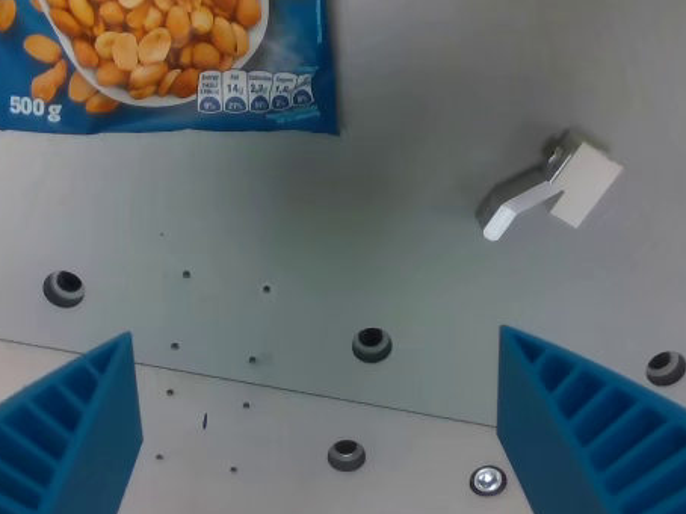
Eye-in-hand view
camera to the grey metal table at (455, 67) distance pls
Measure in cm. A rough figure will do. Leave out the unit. 37
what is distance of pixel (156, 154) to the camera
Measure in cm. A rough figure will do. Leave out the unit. 38
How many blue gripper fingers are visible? Two
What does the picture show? A view between two blue gripper fingers of a grey surface with holes, a blue bag of nuts at the top left and a small metallic and white object at the right.
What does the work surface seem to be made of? It seems to be made of metal.
